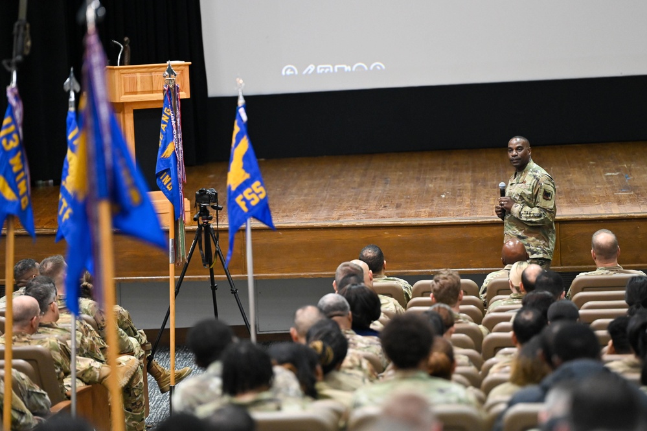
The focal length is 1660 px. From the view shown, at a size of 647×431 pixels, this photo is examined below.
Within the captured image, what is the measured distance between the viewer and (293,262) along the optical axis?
14.5 meters

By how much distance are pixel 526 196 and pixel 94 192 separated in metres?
7.46

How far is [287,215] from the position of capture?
15489 mm

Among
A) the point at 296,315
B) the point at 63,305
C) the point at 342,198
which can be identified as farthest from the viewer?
the point at 342,198

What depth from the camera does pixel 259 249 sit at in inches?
574

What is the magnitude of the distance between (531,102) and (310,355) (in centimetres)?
1344

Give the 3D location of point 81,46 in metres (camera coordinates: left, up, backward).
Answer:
(2.85, 1.99, -19.67)

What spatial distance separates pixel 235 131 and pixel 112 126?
121 inches

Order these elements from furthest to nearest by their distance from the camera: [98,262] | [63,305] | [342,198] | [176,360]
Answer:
1. [342,198]
2. [176,360]
3. [63,305]
4. [98,262]

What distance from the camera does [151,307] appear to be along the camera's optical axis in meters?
15.0

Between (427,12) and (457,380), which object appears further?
(427,12)

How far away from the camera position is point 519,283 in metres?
9.66

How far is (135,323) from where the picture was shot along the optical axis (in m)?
14.9

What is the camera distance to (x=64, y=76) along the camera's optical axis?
18728 mm

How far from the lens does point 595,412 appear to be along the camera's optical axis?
3821 mm

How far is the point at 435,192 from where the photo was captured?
1647 centimetres

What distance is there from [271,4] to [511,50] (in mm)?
2802

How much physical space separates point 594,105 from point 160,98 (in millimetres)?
5819

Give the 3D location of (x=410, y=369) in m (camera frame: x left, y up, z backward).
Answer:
(-0.30, -0.53, -5.72)

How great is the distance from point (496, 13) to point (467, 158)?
165 cm

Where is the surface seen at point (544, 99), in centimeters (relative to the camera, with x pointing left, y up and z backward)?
(-254, 133, -1905)

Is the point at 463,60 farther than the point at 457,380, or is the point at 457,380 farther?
the point at 463,60
